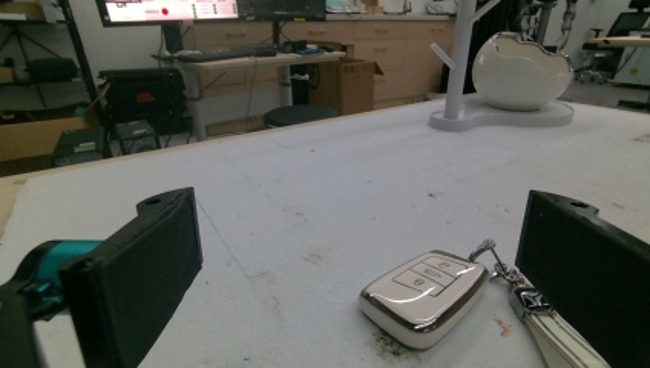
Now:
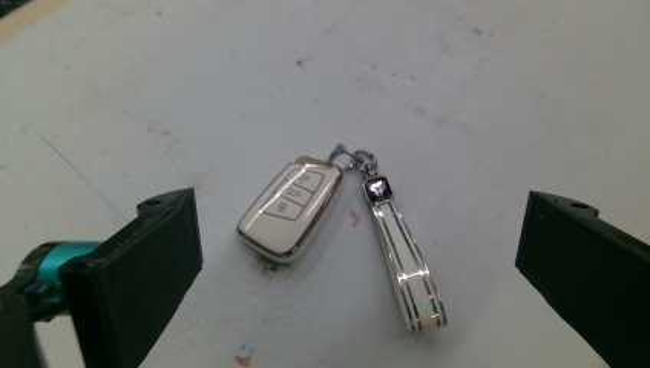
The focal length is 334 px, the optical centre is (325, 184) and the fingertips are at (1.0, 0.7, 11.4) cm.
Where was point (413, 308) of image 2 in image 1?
out of view
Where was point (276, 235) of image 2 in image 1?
[411, 304]
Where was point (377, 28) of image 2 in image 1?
[507, 187]
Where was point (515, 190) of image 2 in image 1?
out of view
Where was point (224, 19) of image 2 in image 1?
[365, 161]
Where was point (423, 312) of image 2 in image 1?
out of view
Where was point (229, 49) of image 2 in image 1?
[366, 177]
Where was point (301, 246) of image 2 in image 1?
[440, 327]
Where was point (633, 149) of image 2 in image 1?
out of view
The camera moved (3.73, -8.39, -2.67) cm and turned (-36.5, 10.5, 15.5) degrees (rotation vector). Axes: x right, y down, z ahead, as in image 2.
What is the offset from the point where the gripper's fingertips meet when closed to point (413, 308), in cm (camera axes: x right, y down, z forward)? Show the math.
In image 1: out of view, so can't triangulate
Estimated depth ≈ 16.2 cm
Right of the camera = (x - centre x) × depth / focal length = (413 - 325) × 16.2 / 334 = 4.3 cm
Down from the camera = (y - centre y) × depth / focal length = (308 - 184) × 16.2 / 334 = 6.0 cm
Offset = (right, down, depth) - fingertips = (4.3, 6.0, 16.2) - (1.0, 0.7, 11.4) = (3.3, 5.3, 4.8) cm
If I closed now, would that point be between the fingertips? no
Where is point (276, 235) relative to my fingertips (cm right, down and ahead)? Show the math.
In image 1: (411, 304)
Lens distortion: small
With the camera's turn undone = (411, 304) rotated by (36.5, -10.5, -15.5) degrees = (345, 67)
Parallax in y = 67 - 235 = -168 px
Pixels from centre = 67 - 184 = -117 px
Depth = (focal length × move down - pixels from centre × move ahead) / parallax = (334 × (-8.39) - (-117) × (-2.67)) / (-168) = (-2802.26 - 312.39) / (-168) = -3114.65 / (-168) = 18.5 cm
Right of the camera = (x - centre x) × depth / focal length = (276 - 325) × 18.5 / 334 = -2.7 cm
Down from the camera = (y - centre y) × depth / focal length = (235 - 184) × 18.5 / 334 = 2.8 cm
Offset = (right, down, depth) - fingertips = (-2.7, 2.8, 18.5) - (1.0, 0.7, 11.4) = (-3.7, 2.1, 7.1) cm
If I closed now, would that point be between the fingertips? no
